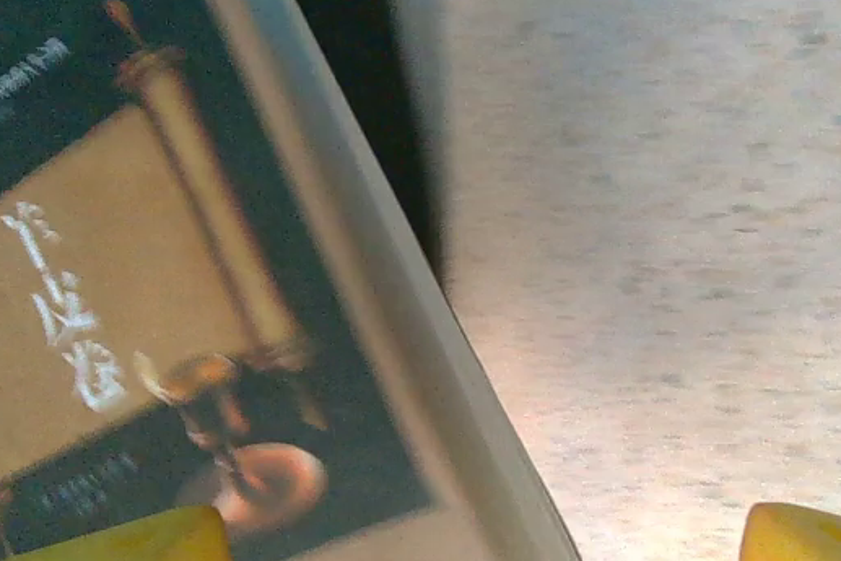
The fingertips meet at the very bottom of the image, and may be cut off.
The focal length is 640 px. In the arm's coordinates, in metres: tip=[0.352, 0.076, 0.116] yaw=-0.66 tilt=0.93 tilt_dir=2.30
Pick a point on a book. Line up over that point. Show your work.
Book: pixel (202, 317)
Going straight down, the gripper lands at: (839, 354)
Gap right in the picture ≈ -0.070 m
Gap up in the picture ≈ 0.019 m
Picture right, in the arm's axes = (cos(yaw), sin(yaw)) = (cos(-0.66), sin(-0.66)) = (0.790, -0.613)
Picture up, in the arm's axes = (-sin(yaw), cos(yaw)) = (0.613, 0.790)
Move = gap right * picture right + gap up * picture up = -0.070 * (0.790, -0.613) + 0.019 * (0.613, 0.790) = (-0.044, 0.058) m
Target = tip + move = (0.352, 0.076) + (-0.044, 0.058) = (0.308, 0.134) m
Length of the move = sqrt((-0.044)^2 + 0.058^2) = 0.073 m
Lined up already (within 0.02 m)? 0.073 >= 0.02, so no
